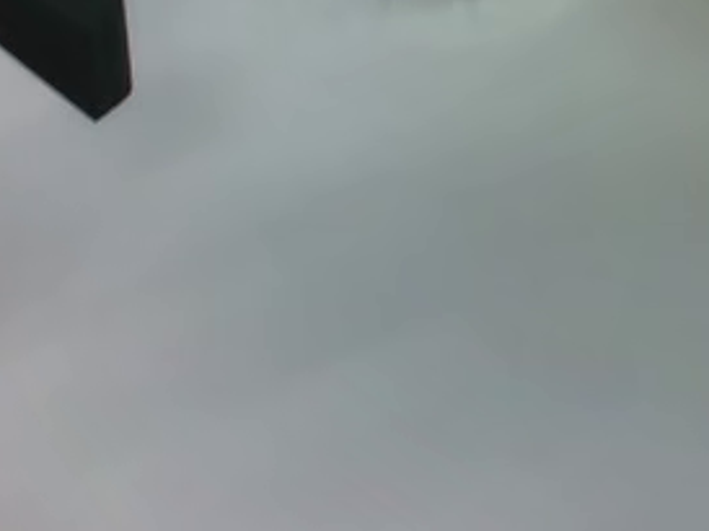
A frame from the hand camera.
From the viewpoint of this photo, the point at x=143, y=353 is 260 mm away.
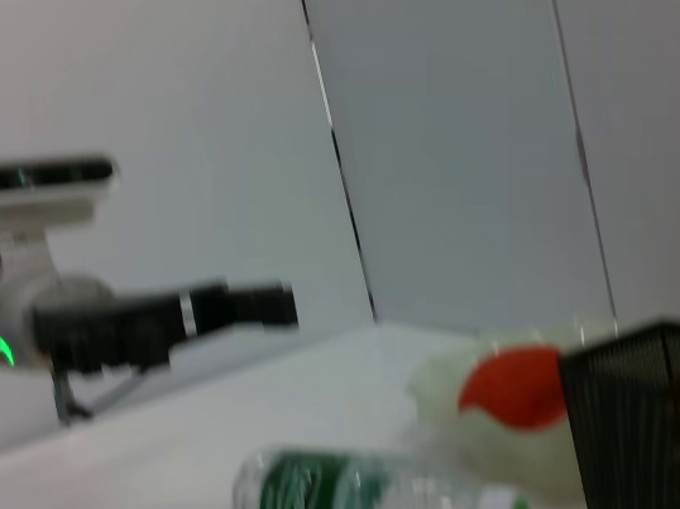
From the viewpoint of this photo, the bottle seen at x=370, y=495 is 386 mm away.
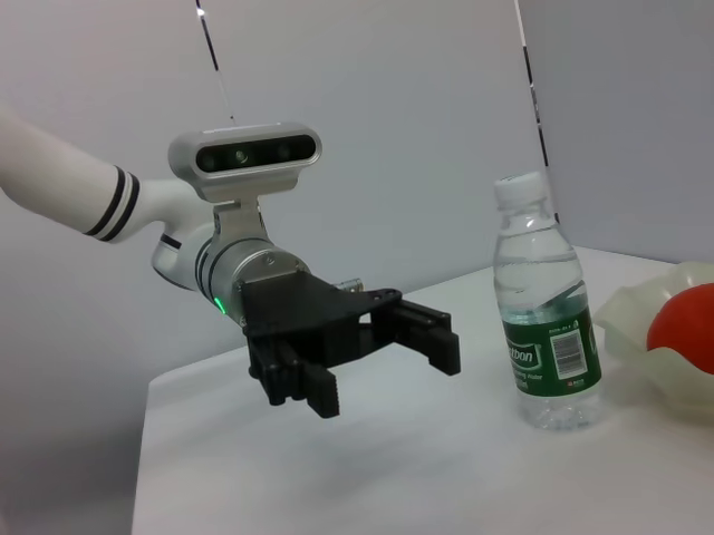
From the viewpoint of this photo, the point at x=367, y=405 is 601 mm away.
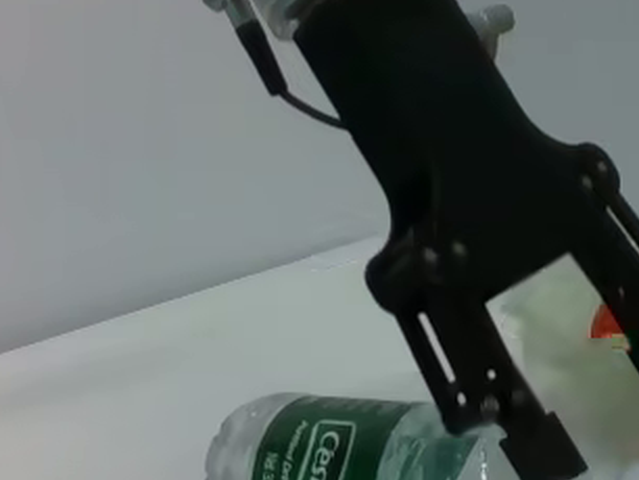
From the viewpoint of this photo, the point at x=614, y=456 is 493 mm away.
